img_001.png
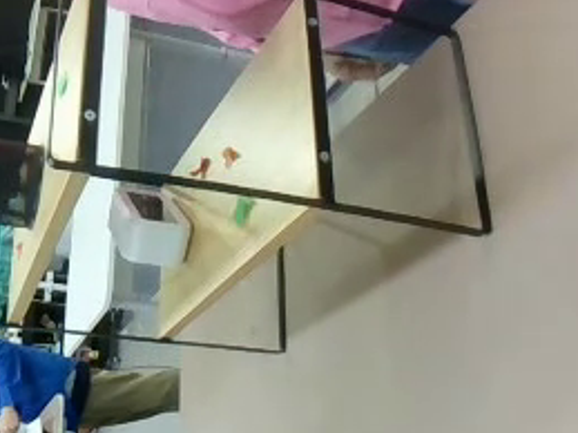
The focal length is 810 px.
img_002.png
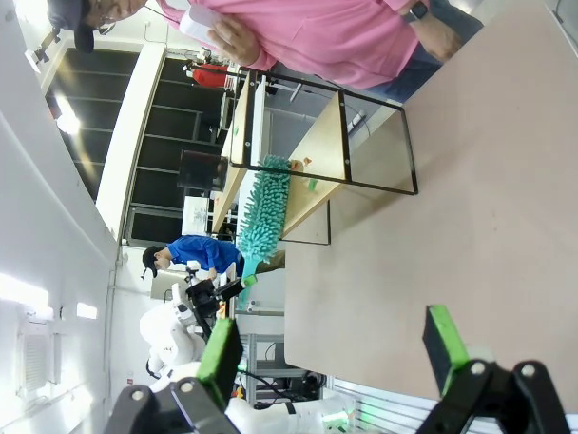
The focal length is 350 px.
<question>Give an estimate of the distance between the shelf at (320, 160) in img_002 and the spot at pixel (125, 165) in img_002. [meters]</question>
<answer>5.504 m</answer>
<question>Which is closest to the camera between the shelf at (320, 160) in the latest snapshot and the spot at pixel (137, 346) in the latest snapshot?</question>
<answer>The shelf at (320, 160) in the latest snapshot</answer>
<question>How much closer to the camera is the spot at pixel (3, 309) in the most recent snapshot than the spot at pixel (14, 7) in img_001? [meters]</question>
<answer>4.293 m</answer>
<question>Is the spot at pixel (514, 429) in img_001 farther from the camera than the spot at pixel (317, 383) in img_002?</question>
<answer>No</answer>
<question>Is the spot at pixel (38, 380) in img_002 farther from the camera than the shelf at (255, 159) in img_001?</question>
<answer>Yes</answer>
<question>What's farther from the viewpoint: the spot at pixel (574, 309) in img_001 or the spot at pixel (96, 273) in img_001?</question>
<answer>The spot at pixel (96, 273) in img_001</answer>
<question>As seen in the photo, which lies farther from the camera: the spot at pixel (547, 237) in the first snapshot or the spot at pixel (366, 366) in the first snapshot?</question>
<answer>The spot at pixel (366, 366) in the first snapshot</answer>
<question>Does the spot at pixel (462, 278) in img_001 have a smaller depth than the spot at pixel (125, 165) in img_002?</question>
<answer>Yes</answer>
